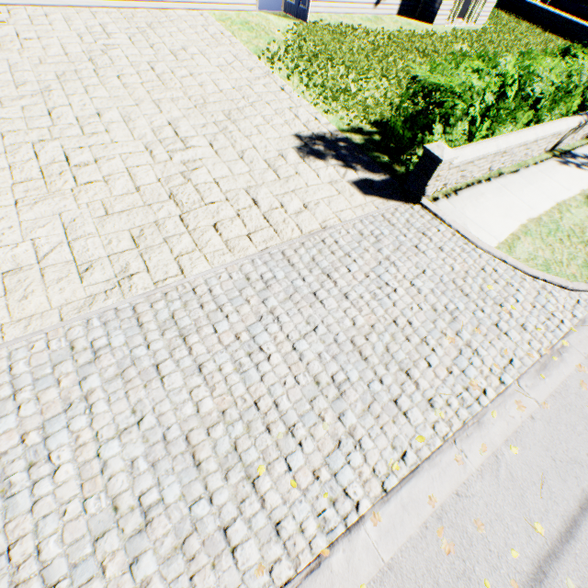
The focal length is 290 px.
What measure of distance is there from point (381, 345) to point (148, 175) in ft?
14.9

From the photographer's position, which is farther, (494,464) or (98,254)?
(98,254)

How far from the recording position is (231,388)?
3166 mm

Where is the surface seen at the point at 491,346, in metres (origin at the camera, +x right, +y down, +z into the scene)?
(2.71, 0.73, 4.05)

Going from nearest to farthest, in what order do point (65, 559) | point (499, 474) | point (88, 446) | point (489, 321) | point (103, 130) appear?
point (65, 559), point (88, 446), point (499, 474), point (489, 321), point (103, 130)

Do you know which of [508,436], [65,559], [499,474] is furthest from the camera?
[508,436]

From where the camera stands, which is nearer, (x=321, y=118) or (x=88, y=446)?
(x=88, y=446)

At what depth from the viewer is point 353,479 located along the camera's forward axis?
290 centimetres

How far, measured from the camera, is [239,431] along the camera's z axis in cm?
293

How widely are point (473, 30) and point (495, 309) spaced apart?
17144 mm

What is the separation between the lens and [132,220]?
431 cm

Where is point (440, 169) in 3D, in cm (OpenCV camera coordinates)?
(252, -214, 506)

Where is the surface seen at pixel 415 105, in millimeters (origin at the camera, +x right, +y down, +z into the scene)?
(2096, -3251, 5062)

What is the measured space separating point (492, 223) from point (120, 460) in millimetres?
6696

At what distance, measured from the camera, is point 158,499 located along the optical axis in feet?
8.34

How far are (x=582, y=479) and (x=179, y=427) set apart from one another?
442 centimetres

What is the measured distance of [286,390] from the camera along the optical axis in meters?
3.24

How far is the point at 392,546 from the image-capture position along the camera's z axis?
2.67 metres

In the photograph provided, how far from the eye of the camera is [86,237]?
13.2ft

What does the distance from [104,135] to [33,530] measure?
5733 millimetres

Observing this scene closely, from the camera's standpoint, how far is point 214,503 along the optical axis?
259 centimetres

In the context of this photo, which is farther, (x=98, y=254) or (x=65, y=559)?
(x=98, y=254)

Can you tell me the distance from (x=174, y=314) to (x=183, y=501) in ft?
6.30
